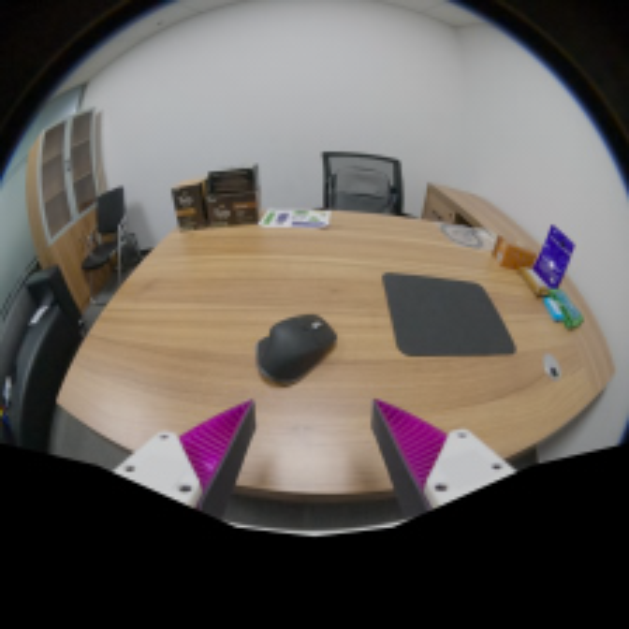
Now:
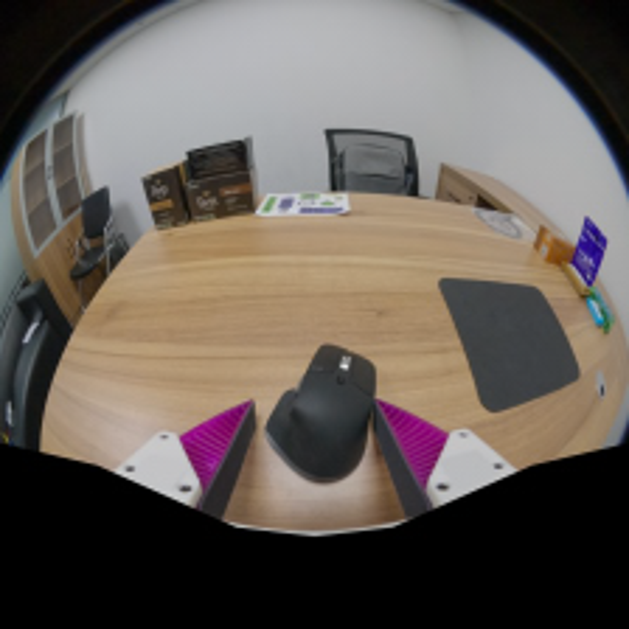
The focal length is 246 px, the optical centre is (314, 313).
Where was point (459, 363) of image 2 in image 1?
[384, 323]
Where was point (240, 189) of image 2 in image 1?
[247, 205]
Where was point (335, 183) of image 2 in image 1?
[328, 201]
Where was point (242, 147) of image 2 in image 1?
[251, 173]
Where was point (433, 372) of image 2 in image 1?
[363, 325]
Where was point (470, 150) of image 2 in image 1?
[460, 170]
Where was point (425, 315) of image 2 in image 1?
[365, 294]
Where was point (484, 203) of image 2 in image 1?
[461, 220]
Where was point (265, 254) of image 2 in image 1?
[263, 253]
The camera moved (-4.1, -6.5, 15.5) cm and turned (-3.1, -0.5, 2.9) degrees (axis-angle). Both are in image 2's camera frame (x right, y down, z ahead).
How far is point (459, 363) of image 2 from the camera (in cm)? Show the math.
In image 1: (384, 323)
Lens distortion: too large to triangulate
Depth ≈ 23.0 cm
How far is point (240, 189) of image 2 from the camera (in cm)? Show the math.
In image 1: (247, 205)
Lens distortion: too large to triangulate
Depth ≈ 44.2 cm
